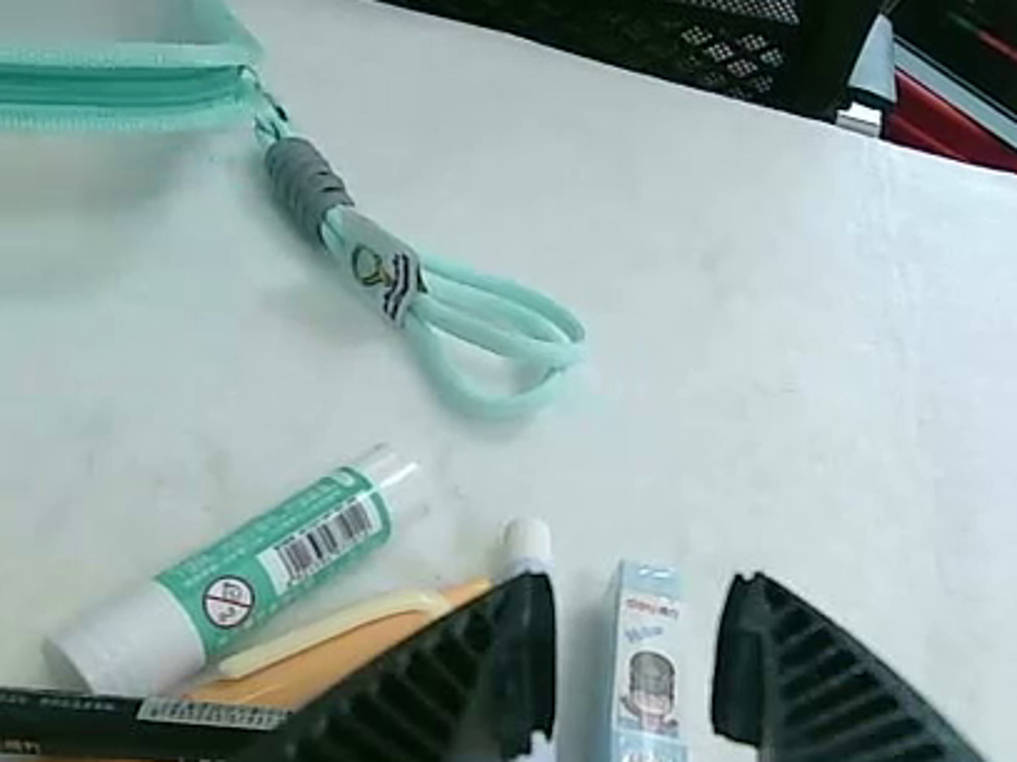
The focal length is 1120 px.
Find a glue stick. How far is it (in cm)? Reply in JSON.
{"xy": [158, 633], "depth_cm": 20.6}
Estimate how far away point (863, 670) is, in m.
0.12
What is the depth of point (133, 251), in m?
0.30
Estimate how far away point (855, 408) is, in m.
0.33
